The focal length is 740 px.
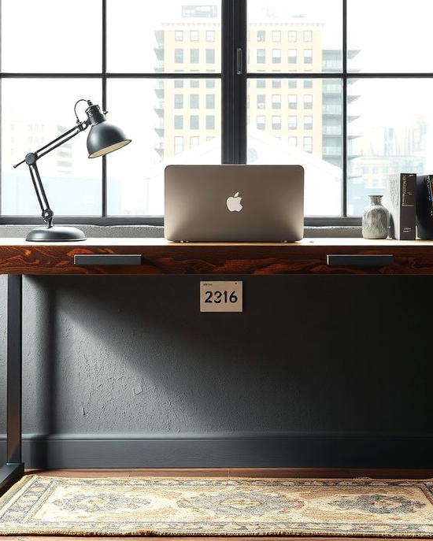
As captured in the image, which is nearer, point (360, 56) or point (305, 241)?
point (305, 241)

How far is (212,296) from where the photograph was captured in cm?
279

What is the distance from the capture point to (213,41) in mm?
2859

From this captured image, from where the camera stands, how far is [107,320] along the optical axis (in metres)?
2.81

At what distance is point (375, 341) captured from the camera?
2.78m

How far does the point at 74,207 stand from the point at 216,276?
2.06 ft

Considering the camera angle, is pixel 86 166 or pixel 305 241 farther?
pixel 86 166

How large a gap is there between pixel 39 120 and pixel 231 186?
39.0 inches

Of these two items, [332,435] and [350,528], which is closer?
[350,528]

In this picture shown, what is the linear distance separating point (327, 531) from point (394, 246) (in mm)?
864

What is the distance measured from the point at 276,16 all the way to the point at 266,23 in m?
0.05

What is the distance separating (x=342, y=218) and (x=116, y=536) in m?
1.43

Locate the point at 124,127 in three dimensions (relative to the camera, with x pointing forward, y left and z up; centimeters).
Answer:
(290, 36, 56)

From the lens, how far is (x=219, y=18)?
9.35 ft

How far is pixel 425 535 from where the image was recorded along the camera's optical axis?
2141 mm

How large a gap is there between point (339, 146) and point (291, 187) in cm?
63

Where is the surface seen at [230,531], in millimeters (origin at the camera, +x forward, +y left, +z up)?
(2172, -41, -766)

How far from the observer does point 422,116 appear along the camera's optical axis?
9.43 ft

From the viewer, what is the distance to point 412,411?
2791mm

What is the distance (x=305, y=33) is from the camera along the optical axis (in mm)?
2857

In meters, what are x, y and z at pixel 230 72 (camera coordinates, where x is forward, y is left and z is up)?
(2.84, -0.05, 0.76)
